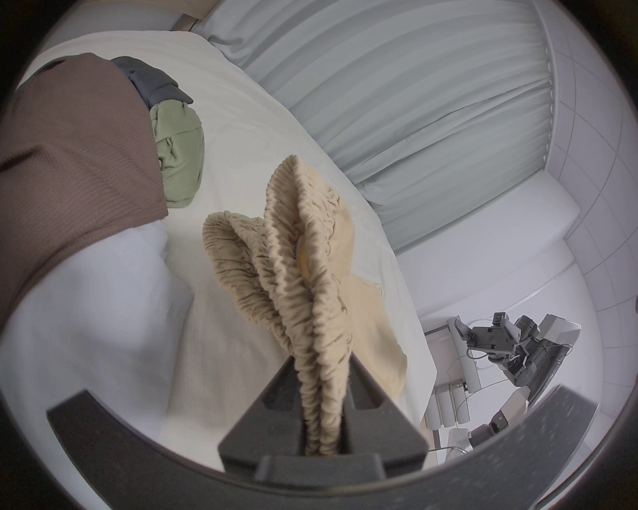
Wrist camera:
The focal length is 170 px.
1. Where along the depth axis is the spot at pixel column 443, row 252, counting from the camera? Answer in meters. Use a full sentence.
The scene depth at the spot at pixel column 443, row 252 is 1.81 m.
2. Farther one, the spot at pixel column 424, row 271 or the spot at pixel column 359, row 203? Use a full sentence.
In this photo, of the spot at pixel column 424, row 271 and the spot at pixel column 359, row 203, the more distant one is the spot at pixel column 424, row 271.
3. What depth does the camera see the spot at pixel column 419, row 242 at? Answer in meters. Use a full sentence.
The distance between the lens and the spot at pixel column 419, row 242 is 2.03 m.
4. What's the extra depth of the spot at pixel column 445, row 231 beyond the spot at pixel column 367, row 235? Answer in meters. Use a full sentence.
The extra depth of the spot at pixel column 445, row 231 over the spot at pixel column 367, row 235 is 1.09 m.
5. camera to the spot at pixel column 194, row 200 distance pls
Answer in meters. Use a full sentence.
Seen from the camera, the spot at pixel column 194, row 200 lies at a depth of 0.16 m.
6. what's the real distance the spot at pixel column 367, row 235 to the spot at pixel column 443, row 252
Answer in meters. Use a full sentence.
The distance from the spot at pixel column 367, row 235 to the spot at pixel column 443, row 252 is 1.68 m.
